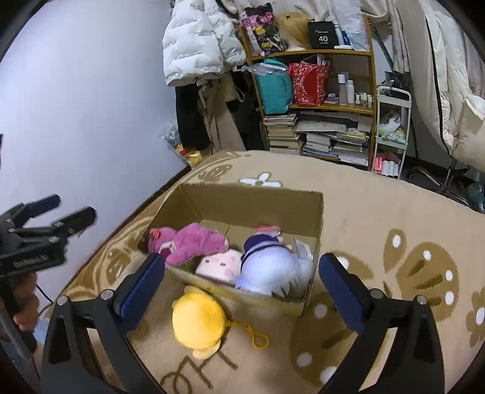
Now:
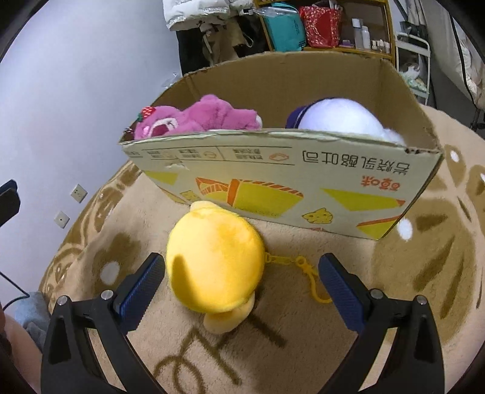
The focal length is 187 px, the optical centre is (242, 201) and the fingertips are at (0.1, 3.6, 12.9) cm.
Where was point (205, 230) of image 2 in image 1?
[193, 307]
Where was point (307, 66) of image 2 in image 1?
[264, 197]
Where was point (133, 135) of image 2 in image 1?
[148, 247]
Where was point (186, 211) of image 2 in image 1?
[182, 289]
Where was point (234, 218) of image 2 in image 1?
[210, 301]
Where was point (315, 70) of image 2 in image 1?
[269, 199]
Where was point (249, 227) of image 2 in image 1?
[218, 306]
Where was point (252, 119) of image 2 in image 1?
[221, 243]
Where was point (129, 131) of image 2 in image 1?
[143, 241]
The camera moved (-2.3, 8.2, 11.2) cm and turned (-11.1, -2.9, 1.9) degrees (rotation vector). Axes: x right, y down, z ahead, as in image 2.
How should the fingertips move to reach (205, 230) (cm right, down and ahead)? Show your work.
Match in image 1: (193, 307)
Lens distortion: too large to triangulate
Estimated depth ~ 13.7 cm
Right of the camera = (x - centre x) * depth / focal length = (205 - 242) * 13.7 / 187 = -2.7 cm
Down from the camera = (y - centre y) * depth / focal length = (230 - 201) * 13.7 / 187 = 2.1 cm
Offset = (right, down, depth) - fingertips = (-2.7, 2.1, 13.7) - (0.1, 3.6, 12.9) = (-2.8, -1.5, 0.8) cm
Between the fingers? maybe
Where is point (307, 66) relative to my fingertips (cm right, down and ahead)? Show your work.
Match in image 1: (264, 197)
Lens distortion: too large to triangulate
Estimated depth ~ 14.6 cm
Right of the camera ~ 6.6 cm
Down from the camera ~ -13.7 cm
Offset = (right, down, depth) - fingertips = (6.6, -13.7, 14.6) - (0.1, 3.6, 12.9) = (6.5, -17.3, 1.7) cm
Between the fingers? no
